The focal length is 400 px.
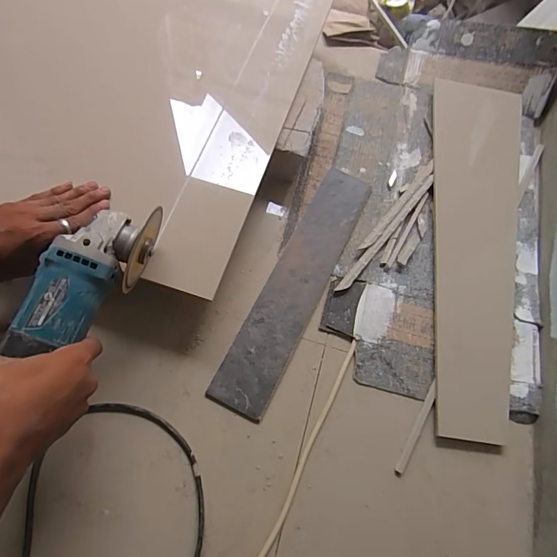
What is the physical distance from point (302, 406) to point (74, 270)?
311 mm

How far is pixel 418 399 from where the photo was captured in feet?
1.704

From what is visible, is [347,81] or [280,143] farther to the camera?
[347,81]

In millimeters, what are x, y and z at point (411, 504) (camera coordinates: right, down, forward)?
(158, 270, 472)

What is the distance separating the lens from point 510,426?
1.675 ft

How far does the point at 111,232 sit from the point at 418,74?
2.097ft

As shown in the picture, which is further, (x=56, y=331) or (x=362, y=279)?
(x=362, y=279)

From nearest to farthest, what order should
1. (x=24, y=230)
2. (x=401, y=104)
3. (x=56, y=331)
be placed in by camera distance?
(x=56, y=331), (x=24, y=230), (x=401, y=104)

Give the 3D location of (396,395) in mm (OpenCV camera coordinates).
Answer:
(155, 153, 520)

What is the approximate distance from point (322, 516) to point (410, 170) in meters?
0.527

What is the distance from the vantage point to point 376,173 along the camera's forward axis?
2.144 feet

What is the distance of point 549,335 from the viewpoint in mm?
543

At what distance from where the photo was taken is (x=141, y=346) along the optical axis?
1.690 feet

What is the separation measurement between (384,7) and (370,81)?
0.745ft

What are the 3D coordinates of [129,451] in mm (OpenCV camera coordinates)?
(-178, 206, 472)

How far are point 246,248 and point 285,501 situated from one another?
33.6cm

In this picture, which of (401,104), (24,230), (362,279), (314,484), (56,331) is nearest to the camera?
(56,331)

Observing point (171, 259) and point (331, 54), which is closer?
point (171, 259)

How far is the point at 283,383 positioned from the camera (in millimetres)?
512

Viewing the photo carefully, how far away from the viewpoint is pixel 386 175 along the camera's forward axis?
65.4 centimetres

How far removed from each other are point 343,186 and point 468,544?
50.4cm

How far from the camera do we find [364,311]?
55.5 cm

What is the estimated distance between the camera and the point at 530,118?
725 mm
